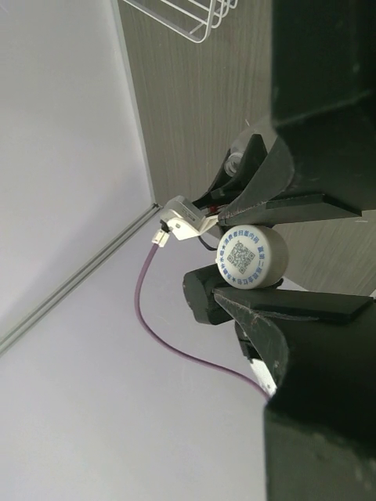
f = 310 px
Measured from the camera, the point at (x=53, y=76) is 62.2 cm away.
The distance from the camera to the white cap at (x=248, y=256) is 12.8 cm.
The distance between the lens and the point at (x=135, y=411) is 77.0 cm.
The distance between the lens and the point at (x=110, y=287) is 97.6 cm.
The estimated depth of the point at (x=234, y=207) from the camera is 11.8 cm.
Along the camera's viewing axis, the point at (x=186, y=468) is 69.7 cm out.
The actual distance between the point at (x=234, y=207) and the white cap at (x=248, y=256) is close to 2.2 cm.
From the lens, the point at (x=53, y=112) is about 66.3 cm away.
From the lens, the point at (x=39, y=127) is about 65.6 cm away.
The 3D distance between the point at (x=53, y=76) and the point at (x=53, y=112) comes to 7.1 cm.
